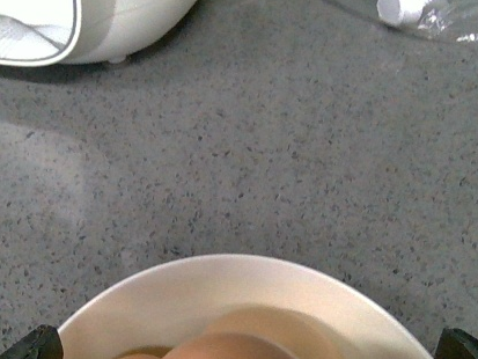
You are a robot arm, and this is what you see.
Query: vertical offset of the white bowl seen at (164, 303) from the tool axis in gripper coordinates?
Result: 2.0 cm down
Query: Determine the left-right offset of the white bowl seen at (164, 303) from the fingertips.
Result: 2.0 cm to the left
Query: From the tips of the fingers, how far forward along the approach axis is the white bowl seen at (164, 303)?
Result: 3.9 cm
